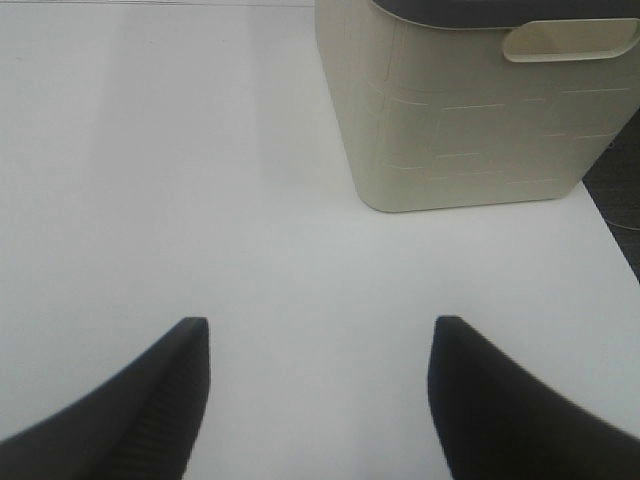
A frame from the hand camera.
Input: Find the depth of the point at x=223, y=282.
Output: 0.396 m
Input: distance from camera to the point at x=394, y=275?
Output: 0.410 m
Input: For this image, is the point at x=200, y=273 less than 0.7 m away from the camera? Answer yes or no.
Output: yes
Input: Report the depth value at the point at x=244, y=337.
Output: 0.369 m
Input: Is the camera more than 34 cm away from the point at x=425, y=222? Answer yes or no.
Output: yes
